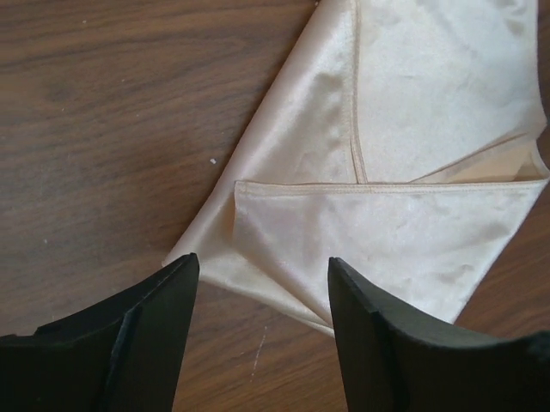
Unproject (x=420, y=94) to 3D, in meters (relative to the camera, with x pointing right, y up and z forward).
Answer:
(0.109, 0.089, 0.258)

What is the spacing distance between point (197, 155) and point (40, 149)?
8.8 cm

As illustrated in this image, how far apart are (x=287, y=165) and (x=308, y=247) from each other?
2.38 inches

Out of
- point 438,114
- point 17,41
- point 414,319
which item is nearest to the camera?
point 414,319

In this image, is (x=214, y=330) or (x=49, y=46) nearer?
(x=49, y=46)

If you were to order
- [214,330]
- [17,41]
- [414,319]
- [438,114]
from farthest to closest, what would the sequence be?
[438,114]
[214,330]
[17,41]
[414,319]

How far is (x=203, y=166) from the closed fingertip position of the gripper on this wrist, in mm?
98

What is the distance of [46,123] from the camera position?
19.0 centimetres

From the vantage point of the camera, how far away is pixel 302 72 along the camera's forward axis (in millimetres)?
206

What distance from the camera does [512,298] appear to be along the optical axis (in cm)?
31.9

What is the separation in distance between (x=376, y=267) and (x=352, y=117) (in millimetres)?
116

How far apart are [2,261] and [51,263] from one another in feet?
0.083

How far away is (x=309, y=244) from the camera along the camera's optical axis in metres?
0.240

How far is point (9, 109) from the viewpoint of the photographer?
0.605 ft

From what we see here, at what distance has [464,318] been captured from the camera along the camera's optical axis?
305mm

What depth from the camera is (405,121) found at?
25.7cm

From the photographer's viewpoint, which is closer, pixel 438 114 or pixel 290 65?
pixel 290 65

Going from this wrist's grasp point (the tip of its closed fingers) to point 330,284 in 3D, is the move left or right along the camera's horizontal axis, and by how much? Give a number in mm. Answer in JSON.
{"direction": "right", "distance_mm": 29}

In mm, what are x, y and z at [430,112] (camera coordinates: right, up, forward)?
(119, 77, 263)

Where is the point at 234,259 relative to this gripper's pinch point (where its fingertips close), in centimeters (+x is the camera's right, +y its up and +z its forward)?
(-2.3, -1.0, 7.6)

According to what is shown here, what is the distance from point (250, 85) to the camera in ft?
0.726

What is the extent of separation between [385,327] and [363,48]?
0.220m

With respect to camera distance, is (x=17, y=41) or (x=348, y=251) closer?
(x=17, y=41)

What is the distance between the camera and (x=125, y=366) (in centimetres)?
7.7

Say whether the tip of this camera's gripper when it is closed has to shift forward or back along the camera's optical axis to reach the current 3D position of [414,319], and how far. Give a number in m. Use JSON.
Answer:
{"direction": "back", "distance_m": 0.068}

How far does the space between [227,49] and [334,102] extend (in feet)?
0.256

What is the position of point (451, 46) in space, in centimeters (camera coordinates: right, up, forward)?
(13.5, 12.8, 26.1)
